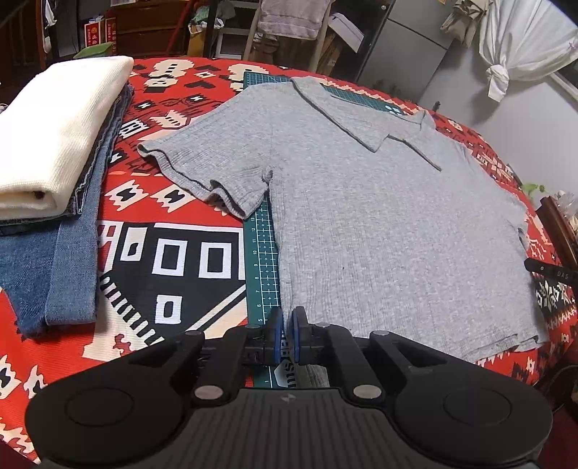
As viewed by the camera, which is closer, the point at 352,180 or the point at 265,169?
the point at 265,169

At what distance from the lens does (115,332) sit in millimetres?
142

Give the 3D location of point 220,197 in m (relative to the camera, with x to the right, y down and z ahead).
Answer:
(-0.058, -0.046, 0.220)

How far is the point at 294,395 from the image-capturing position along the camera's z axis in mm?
60

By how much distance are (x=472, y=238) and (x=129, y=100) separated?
472 millimetres

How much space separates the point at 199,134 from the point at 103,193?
0.116 meters

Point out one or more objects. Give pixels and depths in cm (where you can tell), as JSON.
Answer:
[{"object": "grey polo shirt", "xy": [379, 224], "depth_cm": 24.5}, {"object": "green cutting mat", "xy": [263, 267], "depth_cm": 19.4}, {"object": "cream folded knit", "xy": [54, 133]}, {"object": "red patterned cloth", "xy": [180, 201], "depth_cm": 20.7}]

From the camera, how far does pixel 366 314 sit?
7.52 inches

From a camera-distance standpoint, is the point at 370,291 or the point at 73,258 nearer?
the point at 73,258

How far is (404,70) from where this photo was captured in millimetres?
1376

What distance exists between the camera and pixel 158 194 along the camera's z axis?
0.674 feet

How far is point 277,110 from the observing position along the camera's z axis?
30.5cm

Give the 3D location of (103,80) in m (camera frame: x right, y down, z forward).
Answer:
(-0.180, -0.166, 0.174)

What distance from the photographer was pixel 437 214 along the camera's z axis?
0.926ft

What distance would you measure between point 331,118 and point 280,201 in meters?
0.184

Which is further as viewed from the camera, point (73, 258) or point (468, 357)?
point (468, 357)

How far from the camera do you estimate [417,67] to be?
1354 millimetres

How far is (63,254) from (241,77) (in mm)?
365
